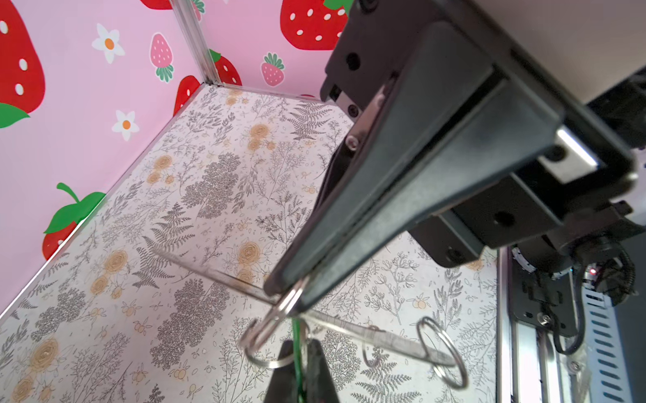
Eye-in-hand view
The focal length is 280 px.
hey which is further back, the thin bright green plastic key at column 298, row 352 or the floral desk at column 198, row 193 floral desk
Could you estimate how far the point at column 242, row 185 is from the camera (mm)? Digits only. 535
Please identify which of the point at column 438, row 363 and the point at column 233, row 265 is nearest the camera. point at column 438, row 363
